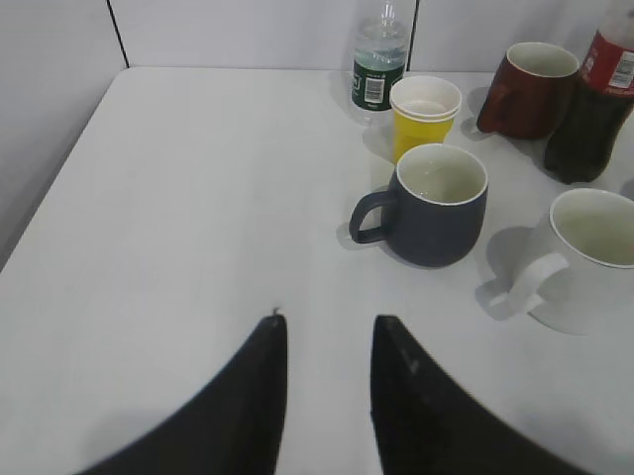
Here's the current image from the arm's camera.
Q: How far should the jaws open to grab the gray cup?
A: 87 mm
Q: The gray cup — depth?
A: 384 mm
